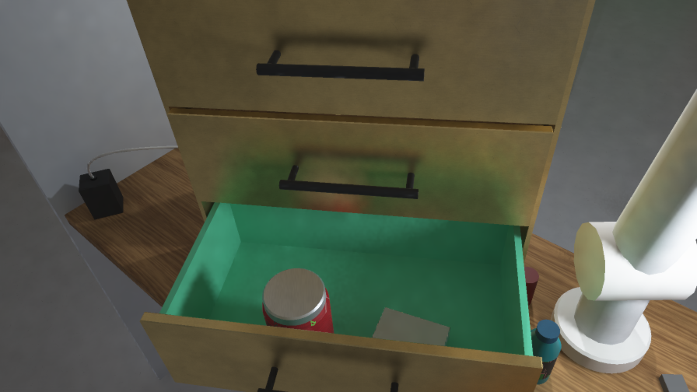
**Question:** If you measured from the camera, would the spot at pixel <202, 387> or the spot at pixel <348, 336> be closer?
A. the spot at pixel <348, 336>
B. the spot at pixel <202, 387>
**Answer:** A

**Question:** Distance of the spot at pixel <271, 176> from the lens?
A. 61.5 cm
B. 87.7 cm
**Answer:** A

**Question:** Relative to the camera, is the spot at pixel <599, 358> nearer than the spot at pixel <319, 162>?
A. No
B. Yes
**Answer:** A

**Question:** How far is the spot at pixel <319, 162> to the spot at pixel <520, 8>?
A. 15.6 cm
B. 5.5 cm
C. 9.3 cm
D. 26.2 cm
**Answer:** D

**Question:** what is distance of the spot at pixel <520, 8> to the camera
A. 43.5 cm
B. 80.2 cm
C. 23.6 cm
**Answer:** A

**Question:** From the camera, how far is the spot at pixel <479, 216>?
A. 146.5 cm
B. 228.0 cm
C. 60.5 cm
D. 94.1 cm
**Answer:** C

